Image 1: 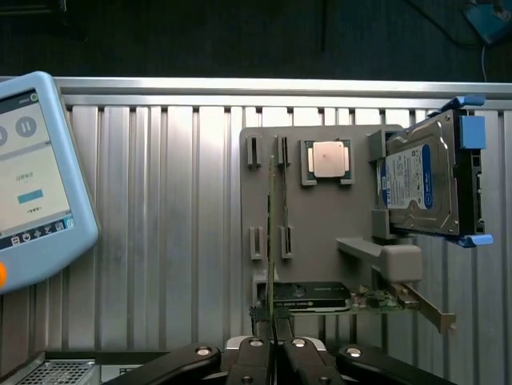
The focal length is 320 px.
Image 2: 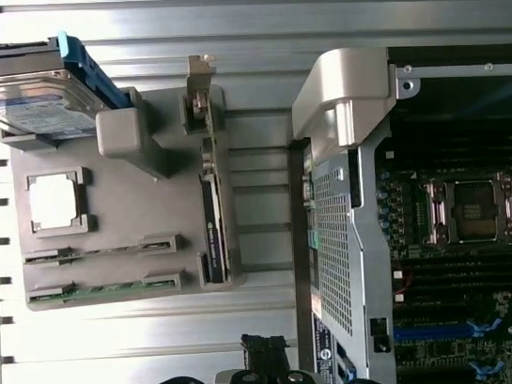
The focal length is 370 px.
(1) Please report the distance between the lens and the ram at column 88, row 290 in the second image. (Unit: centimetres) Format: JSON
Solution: {"result_cm": 34.6}
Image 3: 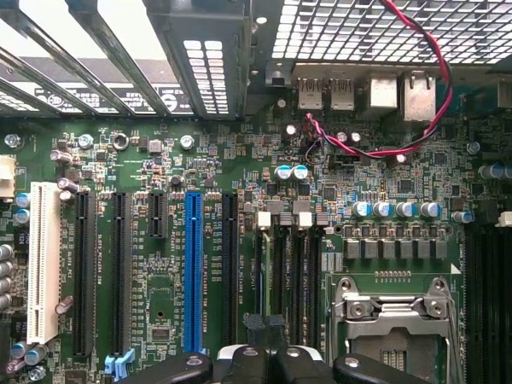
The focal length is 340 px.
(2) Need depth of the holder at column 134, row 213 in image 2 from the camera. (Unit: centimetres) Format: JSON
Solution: {"result_cm": 36.3}
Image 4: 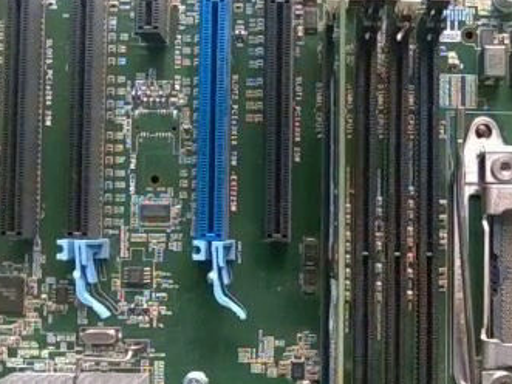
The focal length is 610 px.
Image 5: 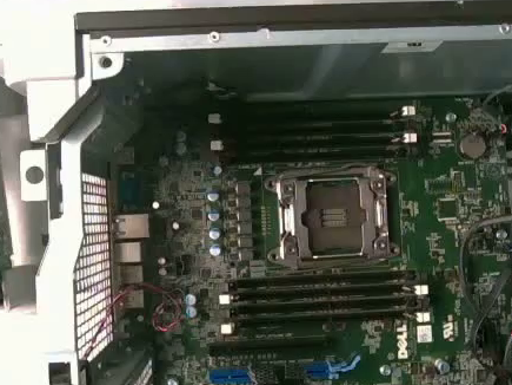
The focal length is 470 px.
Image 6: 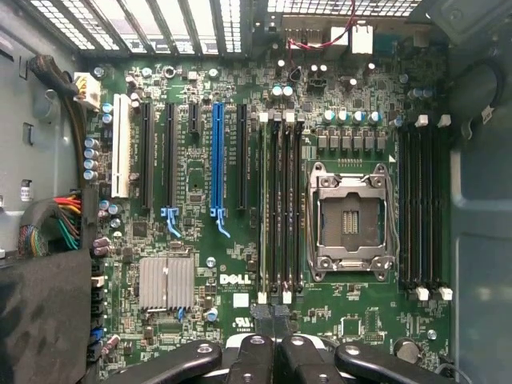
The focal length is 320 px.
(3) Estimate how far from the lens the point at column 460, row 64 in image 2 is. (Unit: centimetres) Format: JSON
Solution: {"result_cm": 22.7}
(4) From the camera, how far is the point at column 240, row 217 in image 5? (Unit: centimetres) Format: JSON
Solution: {"result_cm": 35.4}
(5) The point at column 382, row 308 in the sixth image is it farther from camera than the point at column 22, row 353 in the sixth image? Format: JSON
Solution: {"result": true}
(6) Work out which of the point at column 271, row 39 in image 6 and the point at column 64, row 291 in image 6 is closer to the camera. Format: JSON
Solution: {"result": "point at column 64, row 291 in image 6"}
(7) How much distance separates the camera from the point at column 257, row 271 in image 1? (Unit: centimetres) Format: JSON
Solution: {"result_cm": 37.9}
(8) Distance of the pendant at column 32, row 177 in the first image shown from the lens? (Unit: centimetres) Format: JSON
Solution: {"result_cm": 35.3}
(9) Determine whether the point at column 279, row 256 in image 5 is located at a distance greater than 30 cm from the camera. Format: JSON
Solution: {"result": true}
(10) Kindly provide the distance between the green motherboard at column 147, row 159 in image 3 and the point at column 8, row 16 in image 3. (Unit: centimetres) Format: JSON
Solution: {"result_cm": 10.9}
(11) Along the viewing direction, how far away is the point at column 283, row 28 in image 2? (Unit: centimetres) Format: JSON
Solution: {"result_cm": 39.9}
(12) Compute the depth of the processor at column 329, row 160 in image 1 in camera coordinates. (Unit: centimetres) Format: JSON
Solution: {"result_cm": 37.6}
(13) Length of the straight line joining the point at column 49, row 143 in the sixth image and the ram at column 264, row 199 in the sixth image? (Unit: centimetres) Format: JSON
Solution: {"result_cm": 17.4}
